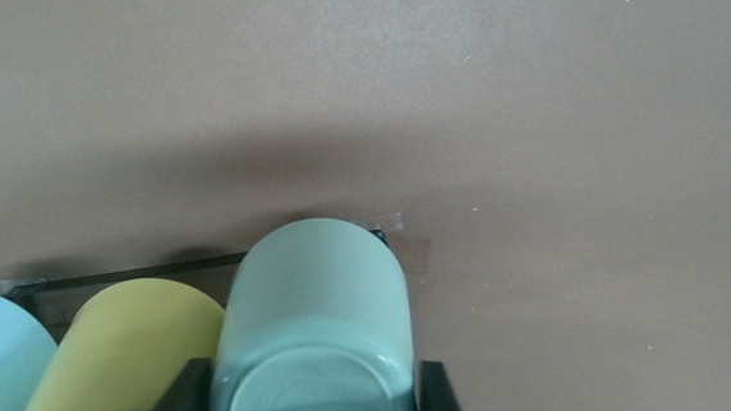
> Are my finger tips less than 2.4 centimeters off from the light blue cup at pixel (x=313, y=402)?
No.
